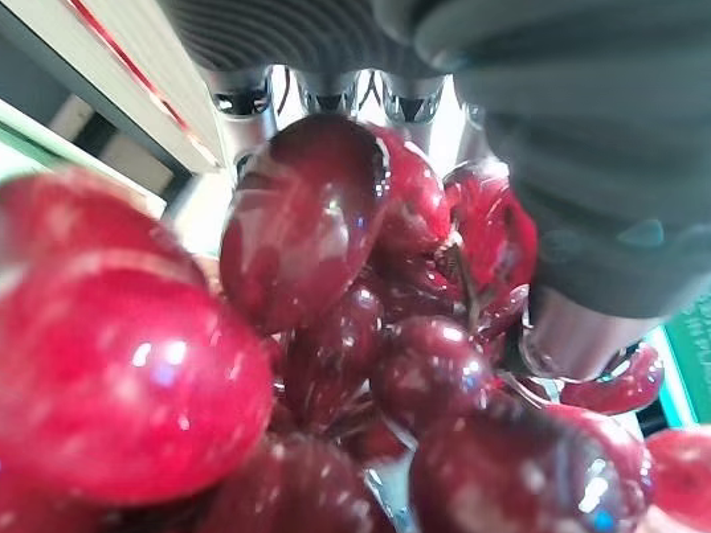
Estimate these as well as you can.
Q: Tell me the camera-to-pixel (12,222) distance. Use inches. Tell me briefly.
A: Looking through the camera, pixel (12,222) is about 3 inches away.
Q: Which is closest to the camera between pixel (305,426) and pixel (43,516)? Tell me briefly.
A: Looking at pixel (305,426) and pixel (43,516), what sits nearer the lens is pixel (43,516).
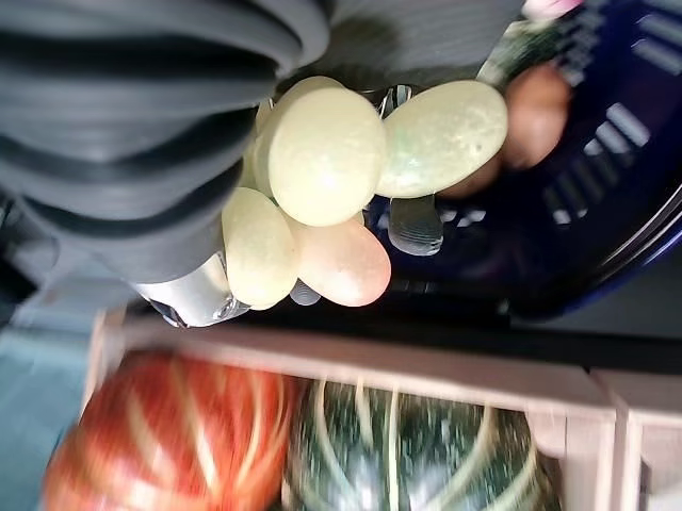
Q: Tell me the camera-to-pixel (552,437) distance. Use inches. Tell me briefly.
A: Looking through the camera, pixel (552,437) is about 9 inches away.
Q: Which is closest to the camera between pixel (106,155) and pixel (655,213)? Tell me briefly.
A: Looking at pixel (106,155) and pixel (655,213), what sits nearer the lens is pixel (106,155).
